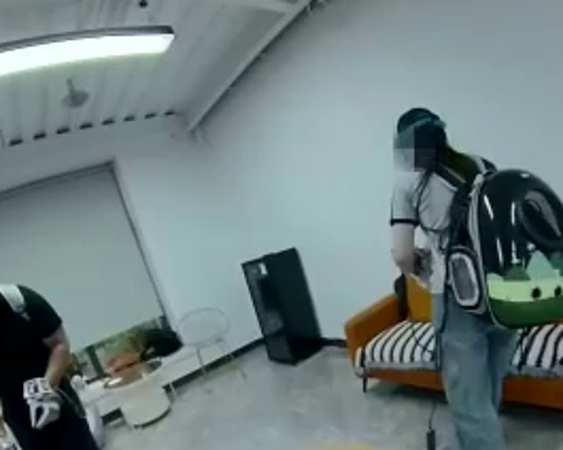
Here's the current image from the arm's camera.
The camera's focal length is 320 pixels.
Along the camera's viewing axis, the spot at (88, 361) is 258.4 cm out.
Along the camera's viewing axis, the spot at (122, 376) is 248.8 cm out.
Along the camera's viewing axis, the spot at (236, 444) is 167.7 cm out.
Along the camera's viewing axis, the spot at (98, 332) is 272.2 cm out.
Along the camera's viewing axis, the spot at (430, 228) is 107.2 cm out.
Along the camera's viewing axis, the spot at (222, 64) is 302.0 cm out.
